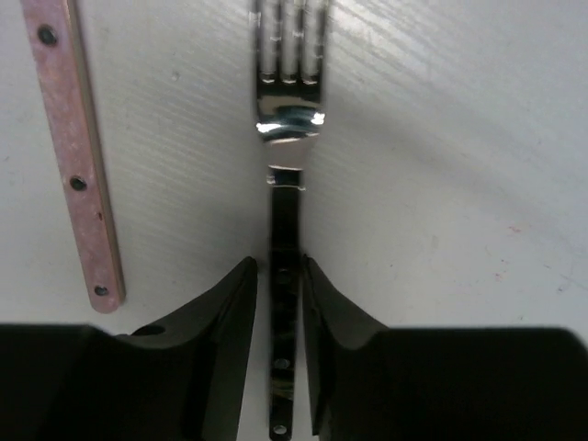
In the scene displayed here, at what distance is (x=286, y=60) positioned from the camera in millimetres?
118

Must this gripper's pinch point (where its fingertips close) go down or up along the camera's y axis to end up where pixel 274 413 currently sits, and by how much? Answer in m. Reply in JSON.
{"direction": "down", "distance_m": 0.074}

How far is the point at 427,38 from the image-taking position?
0.381 feet

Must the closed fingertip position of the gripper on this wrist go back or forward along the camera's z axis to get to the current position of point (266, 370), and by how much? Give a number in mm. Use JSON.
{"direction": "forward", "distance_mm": 23}

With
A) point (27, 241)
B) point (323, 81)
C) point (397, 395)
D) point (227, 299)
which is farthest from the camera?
point (27, 241)

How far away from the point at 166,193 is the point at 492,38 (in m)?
0.125

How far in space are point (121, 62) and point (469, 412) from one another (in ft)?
0.435

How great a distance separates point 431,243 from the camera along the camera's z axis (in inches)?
5.78

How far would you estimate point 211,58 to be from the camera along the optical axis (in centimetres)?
11.8

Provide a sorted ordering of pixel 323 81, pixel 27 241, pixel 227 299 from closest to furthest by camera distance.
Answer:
pixel 227 299, pixel 323 81, pixel 27 241

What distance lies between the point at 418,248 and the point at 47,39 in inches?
5.85

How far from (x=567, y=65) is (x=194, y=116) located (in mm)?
128

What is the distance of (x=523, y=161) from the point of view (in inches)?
5.25

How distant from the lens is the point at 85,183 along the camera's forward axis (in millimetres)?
130

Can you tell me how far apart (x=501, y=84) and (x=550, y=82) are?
17 mm

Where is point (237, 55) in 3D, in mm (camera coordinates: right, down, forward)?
(-19, -56, 117)

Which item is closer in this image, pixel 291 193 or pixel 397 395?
pixel 397 395

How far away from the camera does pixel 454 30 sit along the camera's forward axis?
0.115 meters

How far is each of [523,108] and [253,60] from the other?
96mm

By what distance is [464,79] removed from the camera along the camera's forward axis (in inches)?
4.78

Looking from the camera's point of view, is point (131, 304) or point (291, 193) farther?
point (131, 304)

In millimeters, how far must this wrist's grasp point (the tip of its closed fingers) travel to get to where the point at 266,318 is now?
27

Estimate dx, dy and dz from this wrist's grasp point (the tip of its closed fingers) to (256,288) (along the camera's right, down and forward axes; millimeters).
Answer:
(-9, 9, 2)

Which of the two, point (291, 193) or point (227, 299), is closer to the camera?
point (227, 299)

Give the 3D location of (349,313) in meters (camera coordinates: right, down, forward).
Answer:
(0.013, 0.021, 0.088)

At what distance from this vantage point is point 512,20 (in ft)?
0.375

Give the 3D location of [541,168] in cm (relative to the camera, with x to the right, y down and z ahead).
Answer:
(9.4, -2.2, 13.5)
